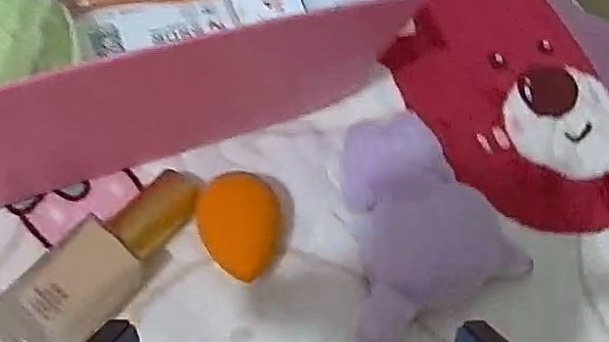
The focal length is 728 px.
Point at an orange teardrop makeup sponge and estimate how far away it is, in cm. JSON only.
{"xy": [240, 227], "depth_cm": 33.3}
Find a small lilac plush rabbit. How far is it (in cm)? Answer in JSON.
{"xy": [414, 234], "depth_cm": 39.3}
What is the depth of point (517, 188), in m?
0.431
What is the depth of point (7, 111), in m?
0.246
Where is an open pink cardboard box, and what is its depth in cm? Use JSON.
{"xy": [89, 157], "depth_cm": 31.8}
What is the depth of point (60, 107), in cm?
26.3
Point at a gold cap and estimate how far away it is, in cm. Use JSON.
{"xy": [156, 212], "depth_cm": 33.4}
